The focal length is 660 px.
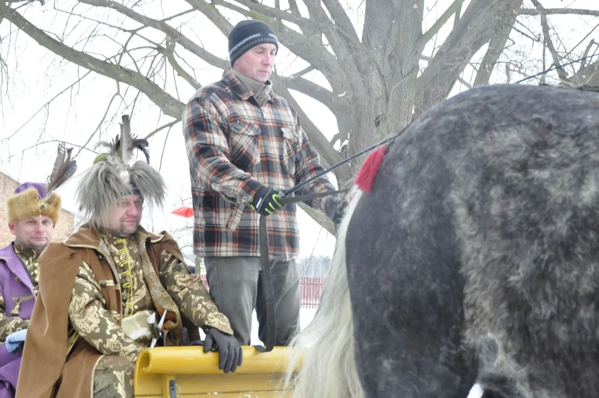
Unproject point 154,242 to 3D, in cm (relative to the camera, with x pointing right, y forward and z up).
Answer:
(-62, 281, -19)

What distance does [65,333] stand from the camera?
8.16 feet

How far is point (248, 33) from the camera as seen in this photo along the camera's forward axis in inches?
108

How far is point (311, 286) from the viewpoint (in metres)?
12.7

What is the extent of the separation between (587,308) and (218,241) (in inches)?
69.5

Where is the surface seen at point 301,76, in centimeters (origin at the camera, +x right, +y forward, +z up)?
(2, 691, 129)

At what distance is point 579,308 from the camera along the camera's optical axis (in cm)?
104

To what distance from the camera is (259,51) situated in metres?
2.75

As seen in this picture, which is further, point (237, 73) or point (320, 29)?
point (320, 29)

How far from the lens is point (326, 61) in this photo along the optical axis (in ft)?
20.2

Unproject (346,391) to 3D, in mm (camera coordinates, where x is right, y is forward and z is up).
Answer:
(102, 1414, -413)

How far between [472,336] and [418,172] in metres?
0.32

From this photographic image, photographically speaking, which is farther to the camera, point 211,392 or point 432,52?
point 432,52

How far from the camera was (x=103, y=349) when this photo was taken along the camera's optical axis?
7.97ft

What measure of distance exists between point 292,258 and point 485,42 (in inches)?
169

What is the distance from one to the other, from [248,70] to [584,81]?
11.6 ft

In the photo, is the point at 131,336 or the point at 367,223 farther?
the point at 131,336

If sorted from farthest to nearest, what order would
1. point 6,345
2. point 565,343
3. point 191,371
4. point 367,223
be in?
point 6,345
point 191,371
point 367,223
point 565,343

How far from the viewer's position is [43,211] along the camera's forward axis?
11.3 feet

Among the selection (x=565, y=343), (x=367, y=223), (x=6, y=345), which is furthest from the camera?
(x=6, y=345)

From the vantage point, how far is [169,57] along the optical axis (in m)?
6.97

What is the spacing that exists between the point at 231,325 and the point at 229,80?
1.01m

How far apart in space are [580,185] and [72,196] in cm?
227
